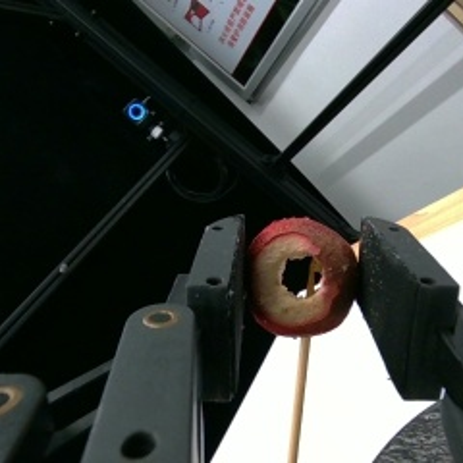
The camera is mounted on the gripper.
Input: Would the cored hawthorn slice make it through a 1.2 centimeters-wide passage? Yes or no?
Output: no
